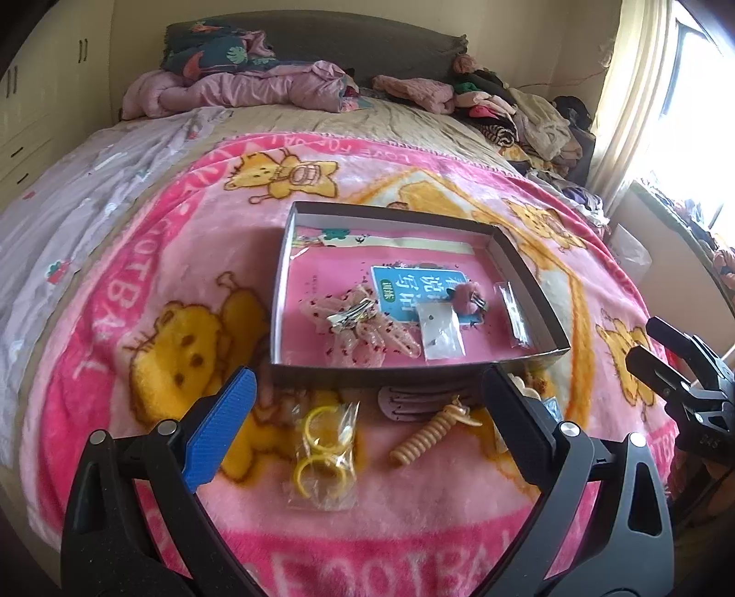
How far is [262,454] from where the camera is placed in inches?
6.81

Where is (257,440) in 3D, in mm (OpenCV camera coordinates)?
(-81, 110, 179)

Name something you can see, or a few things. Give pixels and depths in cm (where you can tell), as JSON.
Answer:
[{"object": "shallow grey box", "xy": [529, 295], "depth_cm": 32.6}, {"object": "brown comb clip", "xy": [413, 403], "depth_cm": 22.1}, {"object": "pink lace bow clip", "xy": [362, 324]}, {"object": "beige spiral clip", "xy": [425, 436], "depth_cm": 19.4}, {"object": "window", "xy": [693, 92]}, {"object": "pink cartoon blanket", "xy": [161, 284], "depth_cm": 25.7}]

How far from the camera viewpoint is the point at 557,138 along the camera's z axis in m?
1.260

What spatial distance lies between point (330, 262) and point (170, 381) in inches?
8.40

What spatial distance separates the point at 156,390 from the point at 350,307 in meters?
0.183

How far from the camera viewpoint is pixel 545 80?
1.468 m

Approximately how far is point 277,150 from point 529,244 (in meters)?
0.537

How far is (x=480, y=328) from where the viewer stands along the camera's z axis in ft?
0.970

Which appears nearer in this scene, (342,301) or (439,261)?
(342,301)

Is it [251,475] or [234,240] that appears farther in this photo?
[234,240]

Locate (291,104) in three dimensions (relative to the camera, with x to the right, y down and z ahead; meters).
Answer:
(-0.336, -0.848, 1.035)

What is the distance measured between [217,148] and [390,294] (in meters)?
0.476

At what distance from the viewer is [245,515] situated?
0.137 meters

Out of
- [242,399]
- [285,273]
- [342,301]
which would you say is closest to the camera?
[242,399]

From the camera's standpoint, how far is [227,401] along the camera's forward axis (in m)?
0.085

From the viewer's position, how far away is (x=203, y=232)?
324mm

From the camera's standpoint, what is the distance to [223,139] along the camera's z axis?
0.626m
